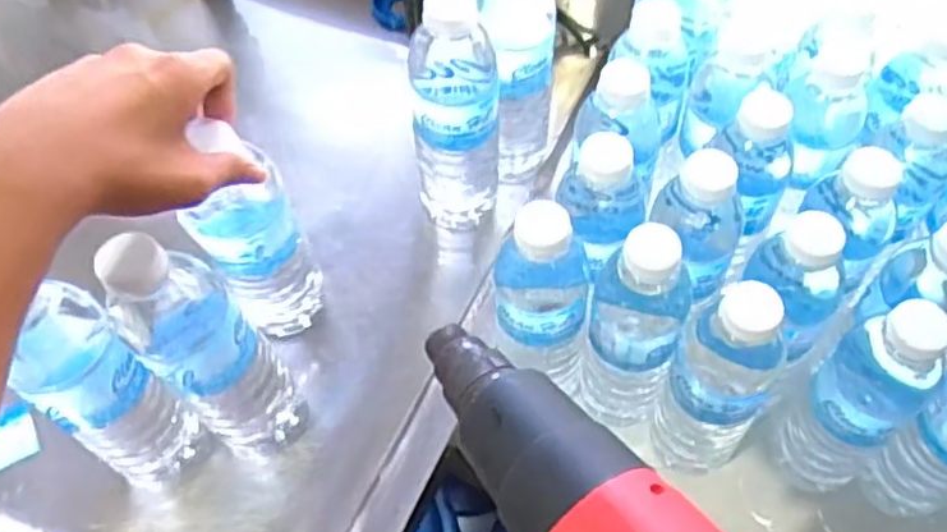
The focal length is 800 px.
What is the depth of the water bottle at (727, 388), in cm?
51.7
